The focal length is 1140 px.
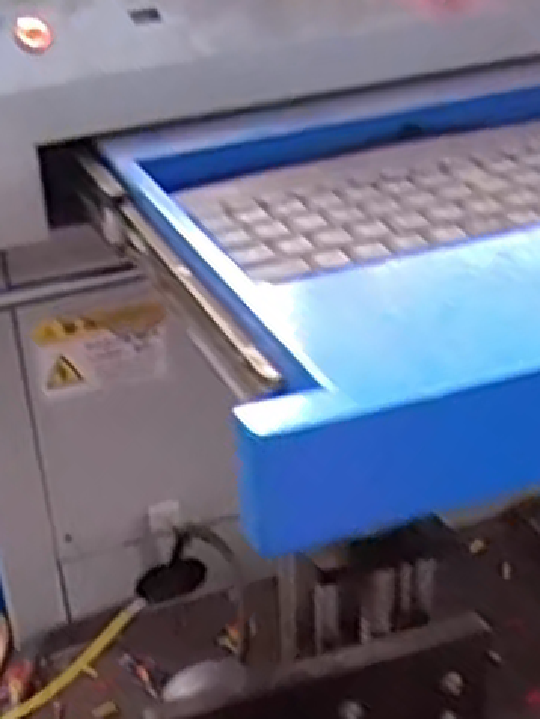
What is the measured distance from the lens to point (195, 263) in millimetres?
474

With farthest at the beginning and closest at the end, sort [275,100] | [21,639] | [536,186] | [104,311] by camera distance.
[21,639] > [104,311] > [275,100] > [536,186]

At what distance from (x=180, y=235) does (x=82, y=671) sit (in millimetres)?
385

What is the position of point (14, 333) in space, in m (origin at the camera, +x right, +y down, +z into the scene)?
(-0.155, -0.016, 0.682)

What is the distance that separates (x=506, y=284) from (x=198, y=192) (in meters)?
0.189

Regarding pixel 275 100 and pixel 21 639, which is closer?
pixel 275 100

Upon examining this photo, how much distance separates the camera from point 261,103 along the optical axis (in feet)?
2.020

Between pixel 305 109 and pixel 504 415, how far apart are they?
279mm

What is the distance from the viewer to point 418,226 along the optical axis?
53.0 cm

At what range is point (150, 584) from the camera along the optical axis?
80.7cm

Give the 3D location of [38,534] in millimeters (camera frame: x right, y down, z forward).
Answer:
(-157, 119, 757)

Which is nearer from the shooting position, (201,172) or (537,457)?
(537,457)

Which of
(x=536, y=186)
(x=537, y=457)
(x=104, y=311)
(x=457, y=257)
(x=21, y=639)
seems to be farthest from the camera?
(x=21, y=639)

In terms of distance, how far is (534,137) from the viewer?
24.06 inches

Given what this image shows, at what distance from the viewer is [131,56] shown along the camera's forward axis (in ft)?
1.927

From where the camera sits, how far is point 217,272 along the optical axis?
1.501 feet

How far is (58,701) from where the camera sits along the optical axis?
29.22 inches

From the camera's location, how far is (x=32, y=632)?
77.8 cm

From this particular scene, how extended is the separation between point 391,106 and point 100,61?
16.0cm

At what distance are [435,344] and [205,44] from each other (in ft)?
0.880

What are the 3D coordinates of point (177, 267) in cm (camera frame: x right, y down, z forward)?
(-3.9, -3.9, 48.1)

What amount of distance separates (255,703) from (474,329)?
0.266 metres
